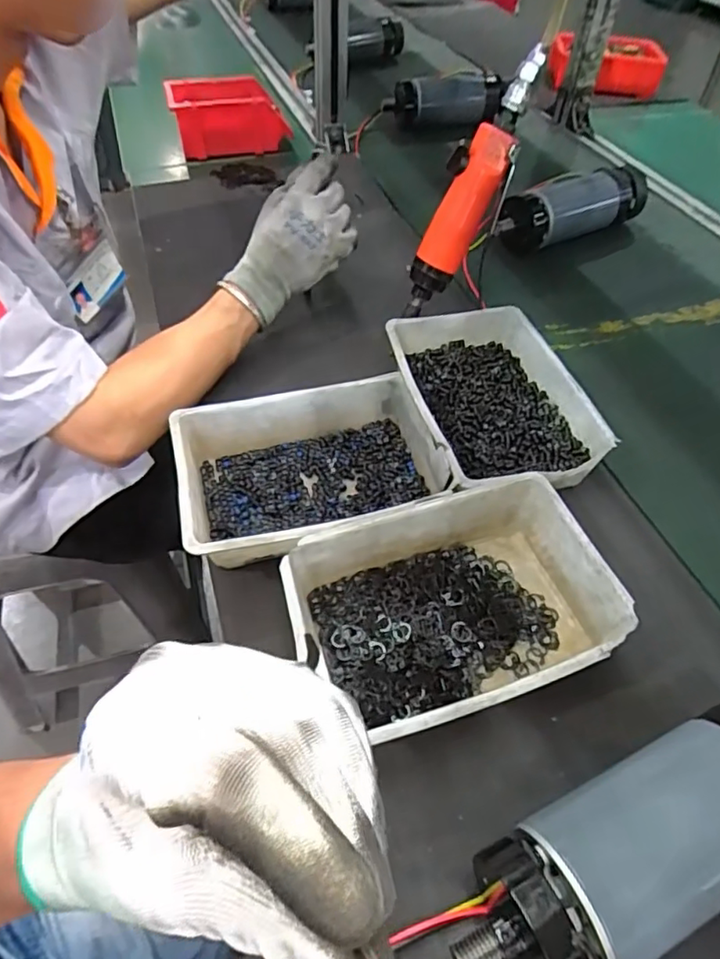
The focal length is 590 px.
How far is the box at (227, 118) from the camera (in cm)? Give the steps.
Edge pixels: (177, 127), (291, 128)
Physical size parallel to the image plane ≈ 18.1 cm
Size in pixels = √((291 - 177)² + (128 - 127)²) = 114 px
Distance from the camera = focal length · physical size / size in pixels = 590 · 18.1 / 114 = 93.7 cm
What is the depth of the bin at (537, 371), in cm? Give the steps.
Edge pixels: (465, 312), (558, 489)
Physical size parallel to the image plane ≈ 18.2 cm
Size in pixels = √((558 - 465)² + (489 - 312)²) = 200 px
Distance from the camera = focal length · physical size / size in pixels = 590 · 18.2 / 200 = 53.7 cm
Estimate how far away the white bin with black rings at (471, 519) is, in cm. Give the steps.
Edge pixels: (295, 658), (603, 558)
Physical size parallel to the image plane ≈ 21.8 cm
Size in pixels = √((603 - 295)² + (658 - 558)²) = 324 px
Distance from the camera = focal length · physical size / size in pixels = 590 · 21.8 / 324 = 39.7 cm
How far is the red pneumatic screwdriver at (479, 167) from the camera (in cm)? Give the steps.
Edge pixels: (546, 45), (410, 317)
Physical size parallel to the image plane ≈ 27.4 cm
Size in pixels = √((546 - 410)² + (317 - 45)²) = 304 px
Distance from the camera = focal length · physical size / size in pixels = 590 · 27.4 / 304 = 53.2 cm
